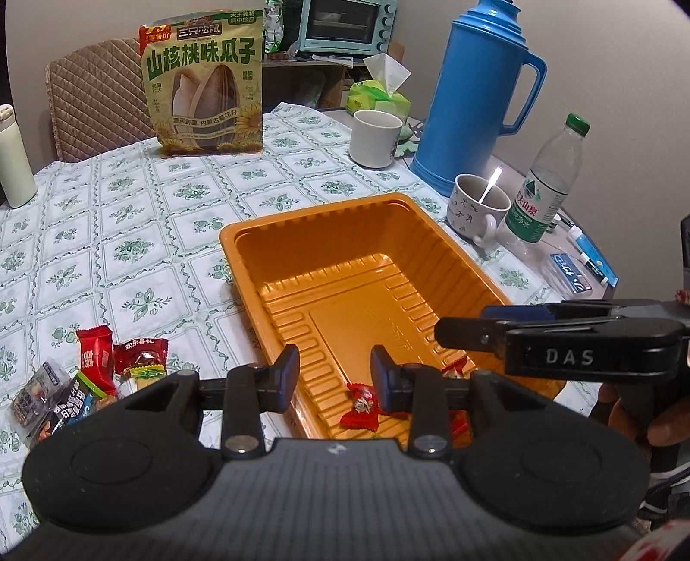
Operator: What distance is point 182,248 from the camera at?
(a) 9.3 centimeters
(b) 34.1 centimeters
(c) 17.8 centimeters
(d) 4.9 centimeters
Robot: (b)
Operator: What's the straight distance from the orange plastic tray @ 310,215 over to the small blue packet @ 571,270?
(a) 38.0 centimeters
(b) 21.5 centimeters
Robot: (a)
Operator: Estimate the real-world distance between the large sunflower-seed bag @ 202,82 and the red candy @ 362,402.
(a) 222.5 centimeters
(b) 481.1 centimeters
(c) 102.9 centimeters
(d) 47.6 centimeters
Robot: (d)
